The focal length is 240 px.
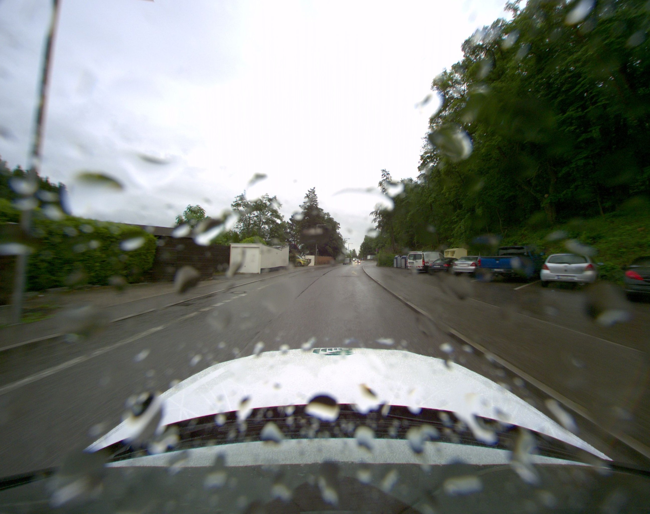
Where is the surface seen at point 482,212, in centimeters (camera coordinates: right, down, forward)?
(1438, -397, 2287)

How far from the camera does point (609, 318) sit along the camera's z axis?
545cm

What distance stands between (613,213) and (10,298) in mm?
28743

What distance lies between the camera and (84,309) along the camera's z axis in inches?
259

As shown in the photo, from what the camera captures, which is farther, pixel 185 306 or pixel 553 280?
pixel 553 280

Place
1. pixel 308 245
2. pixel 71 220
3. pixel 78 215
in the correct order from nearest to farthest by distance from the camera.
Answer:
pixel 71 220, pixel 78 215, pixel 308 245

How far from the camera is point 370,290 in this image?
1094cm

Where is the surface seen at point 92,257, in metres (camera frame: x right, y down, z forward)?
(-9.27, 0.09, 9.51)

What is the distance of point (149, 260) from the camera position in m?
12.6

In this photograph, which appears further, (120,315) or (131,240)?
(131,240)

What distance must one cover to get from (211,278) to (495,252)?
56.5 ft

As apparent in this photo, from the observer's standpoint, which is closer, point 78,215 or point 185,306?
point 185,306

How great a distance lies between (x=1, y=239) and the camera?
4967mm

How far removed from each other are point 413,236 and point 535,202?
2206 centimetres

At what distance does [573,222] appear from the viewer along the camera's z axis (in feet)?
67.2

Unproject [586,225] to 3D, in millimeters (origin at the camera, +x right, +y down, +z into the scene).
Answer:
(18717, -2173, 17736)

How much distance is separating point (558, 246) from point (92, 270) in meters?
26.6

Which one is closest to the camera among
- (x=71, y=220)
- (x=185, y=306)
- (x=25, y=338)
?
(x=25, y=338)

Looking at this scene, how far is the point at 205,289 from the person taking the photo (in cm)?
1095

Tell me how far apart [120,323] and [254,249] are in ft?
52.9

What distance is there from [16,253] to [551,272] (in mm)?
17056

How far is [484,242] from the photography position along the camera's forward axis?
2475cm

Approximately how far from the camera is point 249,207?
49410 mm
